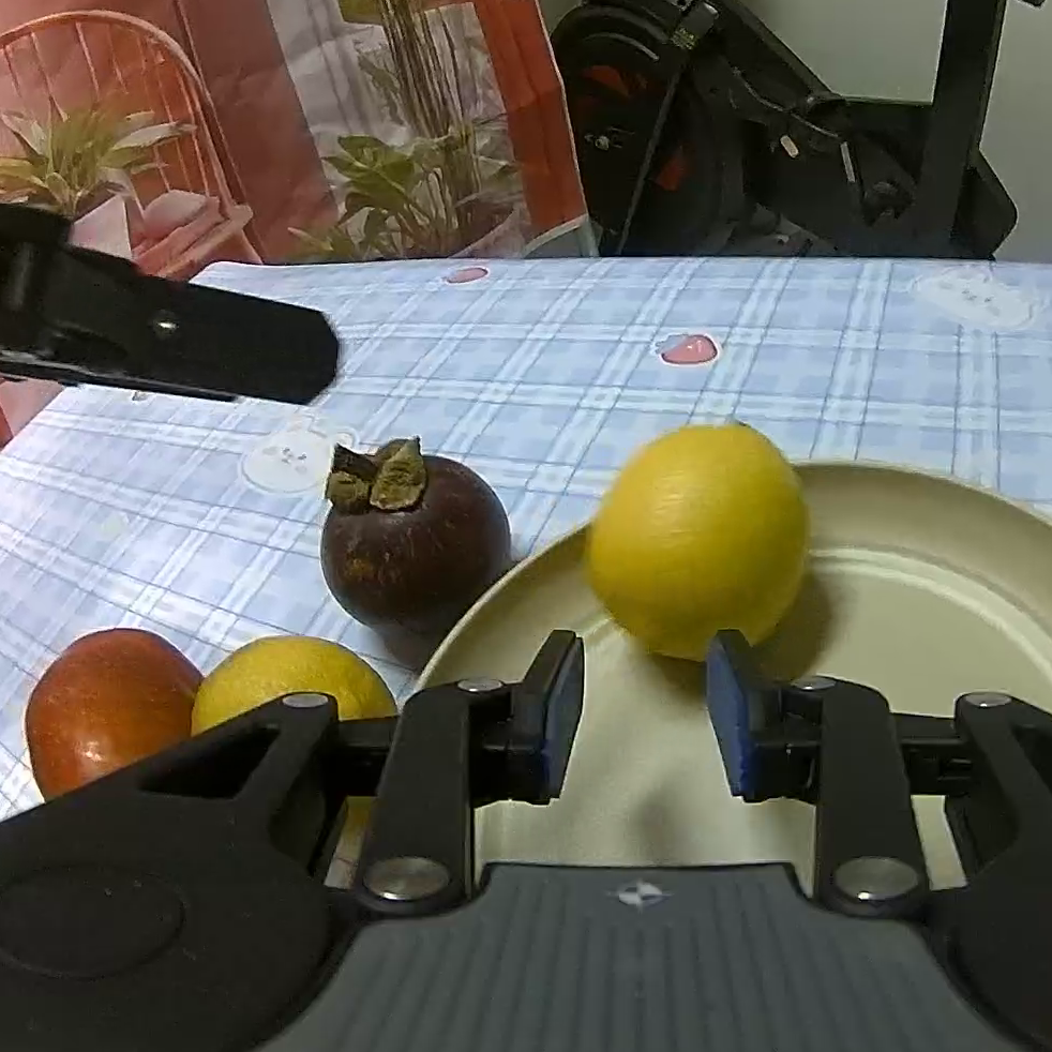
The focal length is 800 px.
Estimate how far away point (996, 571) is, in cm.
20.4
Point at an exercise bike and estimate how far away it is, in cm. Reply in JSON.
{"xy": [807, 110], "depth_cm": 75.1}
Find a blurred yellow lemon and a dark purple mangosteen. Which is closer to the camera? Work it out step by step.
Blurred yellow lemon: at (700, 539), depth ~ 18.7 cm
Dark purple mangosteen: at (416, 544), depth ~ 22.0 cm
Comparison: 18.7 < 22.0
Closer to the camera: blurred yellow lemon
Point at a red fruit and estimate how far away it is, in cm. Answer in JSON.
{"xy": [105, 705], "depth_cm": 18.2}
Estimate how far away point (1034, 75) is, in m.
0.94
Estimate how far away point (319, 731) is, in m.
0.08
